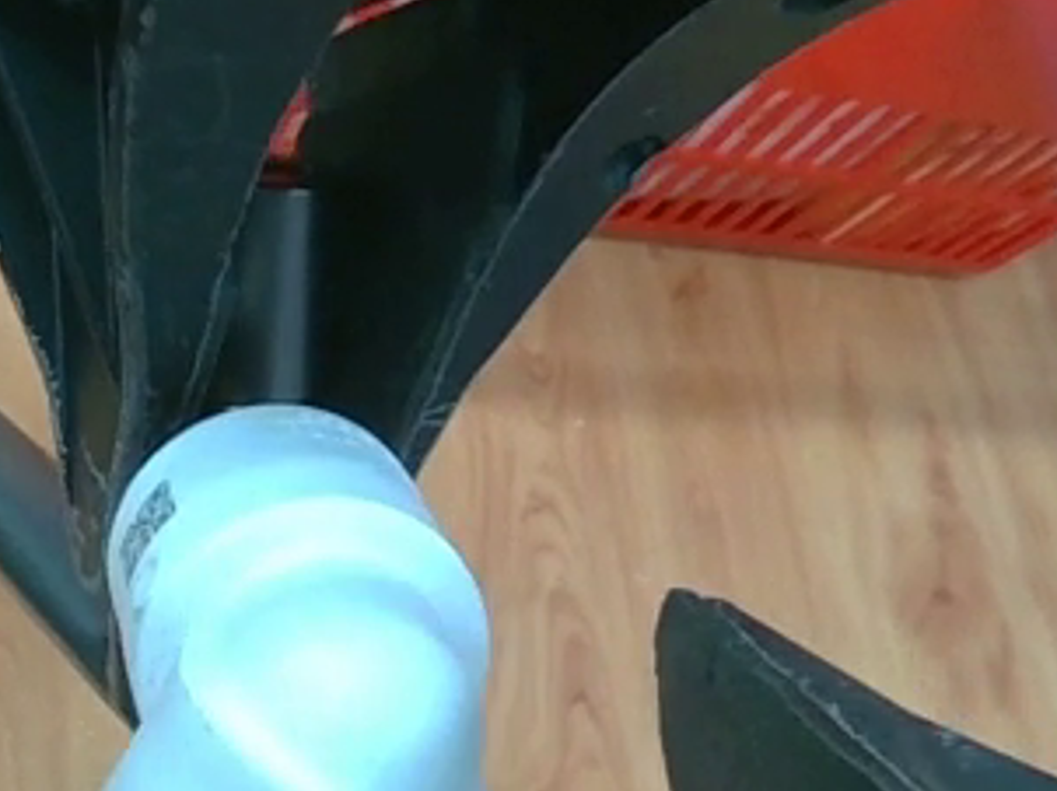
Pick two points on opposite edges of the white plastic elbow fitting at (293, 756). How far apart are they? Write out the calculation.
Physical size ≈ 3.2 cm
Edges: (136, 730), (485, 788)
Size in pixels = √((485 - 136)² + (788 - 730)²) = 354 px
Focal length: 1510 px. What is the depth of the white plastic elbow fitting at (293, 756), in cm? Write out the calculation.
Distance = focal length × physical size / size in pixels = 1510 × 3.2 / 354 = 13.6 cm
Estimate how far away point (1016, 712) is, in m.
0.577
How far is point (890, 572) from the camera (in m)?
0.587
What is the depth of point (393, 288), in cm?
19.2
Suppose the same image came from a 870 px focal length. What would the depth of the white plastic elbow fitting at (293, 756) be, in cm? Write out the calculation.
Distance = focal length × physical size / size in pixels = 870 × 3.2 / 354 = 7.9 cm
